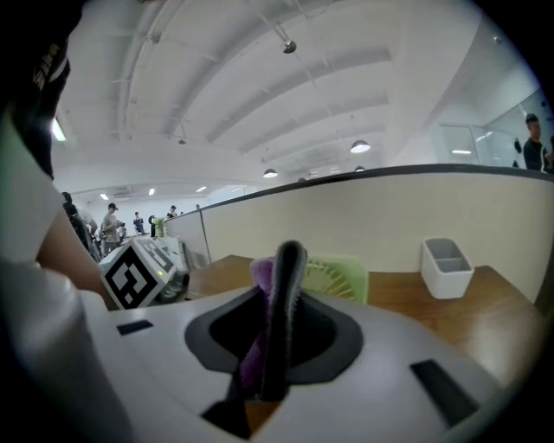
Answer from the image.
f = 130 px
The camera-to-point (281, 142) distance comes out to 4.29 metres.
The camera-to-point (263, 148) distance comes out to 4.56 metres.
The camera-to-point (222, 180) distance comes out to 4.40 metres.
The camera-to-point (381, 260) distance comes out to 0.29 metres.
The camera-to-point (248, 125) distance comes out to 3.36 metres.
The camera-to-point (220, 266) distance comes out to 0.51 metres.
